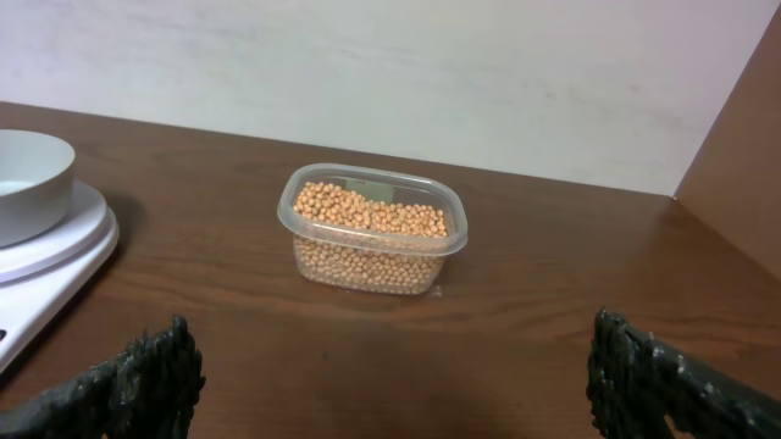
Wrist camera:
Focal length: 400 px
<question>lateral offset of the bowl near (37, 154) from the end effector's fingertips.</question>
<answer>11.2 in left</answer>
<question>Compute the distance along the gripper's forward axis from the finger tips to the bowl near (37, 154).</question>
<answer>Approximately 9.3 in</answer>
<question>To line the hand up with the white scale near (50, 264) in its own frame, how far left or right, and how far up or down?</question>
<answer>9.3 in left, 2.9 in down</answer>
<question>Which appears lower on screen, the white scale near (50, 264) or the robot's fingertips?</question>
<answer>The robot's fingertips</answer>
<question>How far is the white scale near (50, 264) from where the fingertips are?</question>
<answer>Approximately 11.7 in</answer>
